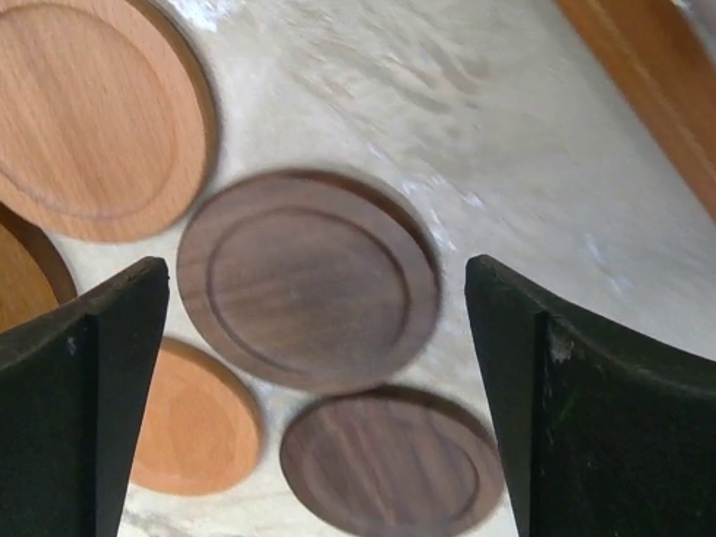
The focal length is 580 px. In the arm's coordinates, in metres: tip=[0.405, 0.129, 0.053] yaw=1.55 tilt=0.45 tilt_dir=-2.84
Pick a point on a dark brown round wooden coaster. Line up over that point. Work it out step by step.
Dark brown round wooden coaster: at (308, 278)
Where the gripper would land: (331, 212)
Error right in the image ≈ -0.007 m
Error up in the image ≈ -0.025 m
Image right, in the arm's axes = (cos(yaw), sin(yaw)) = (cos(1.55), sin(1.55)) = (0.021, 1.000)
Image up, in the arm's axes = (-sin(yaw), cos(yaw)) = (-1.000, 0.021)
Move = error right × image right + error up × image up = -0.007 × (0.021, 1.000) + (-0.025) × (-1.000, 0.021) = (0.025, -0.008) m
Target = tip + move = (0.405, 0.129) + (0.025, -0.008) = (0.430, 0.121) m
Distance to move = √(0.025² + (-0.008)²) = 0.026 m
Lined up before moving (within 0.02 m)? 0.026 ≥ 0.02, so no
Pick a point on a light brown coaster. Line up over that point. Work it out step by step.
Light brown coaster: at (69, 100)
Where the gripper would land: (331, 212)
Error right in the image ≈ -0.080 m
Error up in the image ≈ 0.032 m
Image right, in the arm's axes = (cos(yaw), sin(yaw)) = (cos(1.55), sin(1.55)) = (0.021, 1.000)
Image up, in the arm's axes = (-sin(yaw), cos(yaw)) = (-1.000, 0.021)
Move = error right × image right + error up × image up = -0.080 × (0.021, 1.000) + 0.032 × (-1.000, 0.021) = (-0.034, -0.079) m
Target = tip + move = (0.405, 0.129) + (-0.034, -0.079) = (0.371, 0.050) m
Distance to move = √((-0.034)² + (-0.079)²) = 0.086 m
Lined up before moving (within 0.02 m)? 0.086 ≥ 0.02, so no
